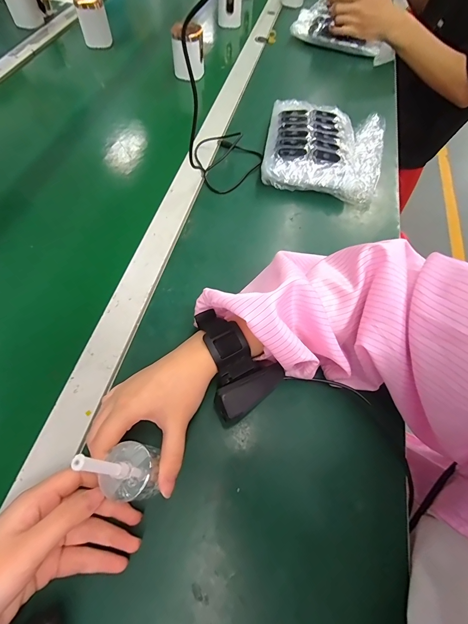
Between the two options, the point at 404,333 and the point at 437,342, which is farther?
the point at 404,333

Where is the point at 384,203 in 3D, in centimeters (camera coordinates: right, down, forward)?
(23.0, -16.5, 46.5)

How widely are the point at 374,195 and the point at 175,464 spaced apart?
457 mm

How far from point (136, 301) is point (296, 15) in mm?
831

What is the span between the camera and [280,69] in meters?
0.676

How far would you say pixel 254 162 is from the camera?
1.569 ft

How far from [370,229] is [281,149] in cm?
17.9

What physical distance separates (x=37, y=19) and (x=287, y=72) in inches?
22.35

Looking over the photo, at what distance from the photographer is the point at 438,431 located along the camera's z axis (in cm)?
24.7

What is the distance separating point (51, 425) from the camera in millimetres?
286

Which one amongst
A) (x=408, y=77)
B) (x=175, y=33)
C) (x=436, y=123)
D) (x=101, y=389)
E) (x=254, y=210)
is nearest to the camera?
(x=101, y=389)

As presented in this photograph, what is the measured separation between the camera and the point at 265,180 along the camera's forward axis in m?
0.451

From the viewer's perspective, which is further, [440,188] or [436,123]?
[440,188]

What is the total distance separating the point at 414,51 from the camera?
2.220 ft

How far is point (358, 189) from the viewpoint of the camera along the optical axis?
0.452 m

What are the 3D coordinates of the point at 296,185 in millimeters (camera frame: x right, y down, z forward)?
(92, -187, 448)

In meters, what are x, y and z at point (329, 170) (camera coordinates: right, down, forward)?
(0.138, -0.205, 0.442)

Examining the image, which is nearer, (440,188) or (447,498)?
(447,498)

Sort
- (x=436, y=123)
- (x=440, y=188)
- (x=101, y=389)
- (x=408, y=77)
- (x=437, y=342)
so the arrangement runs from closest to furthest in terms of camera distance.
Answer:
(x=437, y=342) → (x=101, y=389) → (x=408, y=77) → (x=436, y=123) → (x=440, y=188)

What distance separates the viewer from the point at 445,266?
0.256 m

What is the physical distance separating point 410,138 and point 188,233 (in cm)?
90.0

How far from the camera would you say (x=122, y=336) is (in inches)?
13.21

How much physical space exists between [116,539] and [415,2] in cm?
131.8
